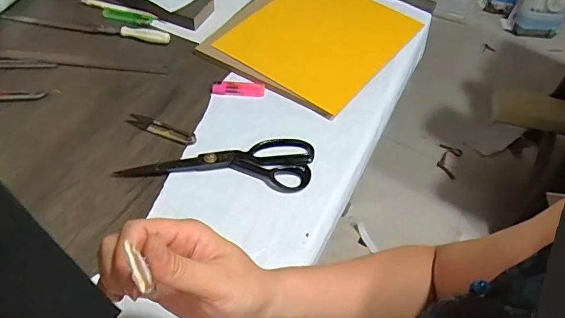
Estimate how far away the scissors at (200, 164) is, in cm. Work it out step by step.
Edges: (110, 175), (311, 175)
True size across the view ≈ 26.0 cm
Size in the image = 311 - 110 = 201 px
Focal length ≈ 440 px
Distance from the camera = focal length · true size / size in the image = 440 · 26.0 / 201 = 56.9 cm
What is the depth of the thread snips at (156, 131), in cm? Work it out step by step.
Edges: (129, 115), (196, 140)
True size across the view ≈ 9.7 cm
Size in the image = √((196 - 129)² + (140 - 115)²) = 72 px
Distance from the camera = focal length · true size / size in the image = 440 · 9.7 / 72 = 59.3 cm
